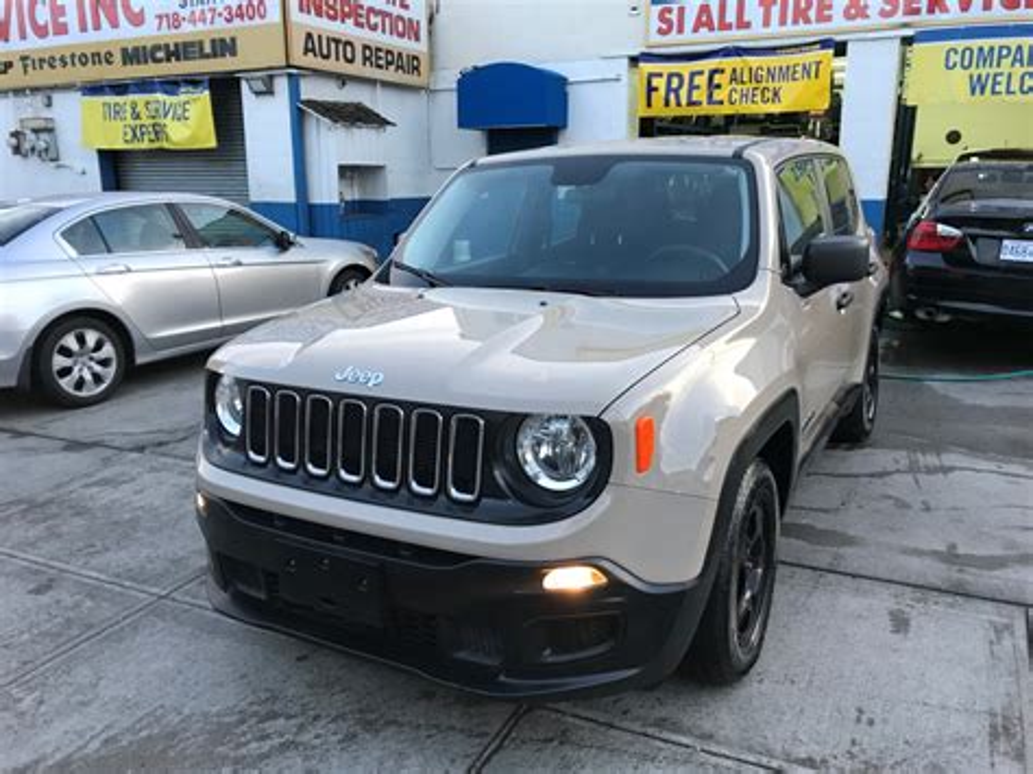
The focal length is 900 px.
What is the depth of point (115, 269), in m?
6.617
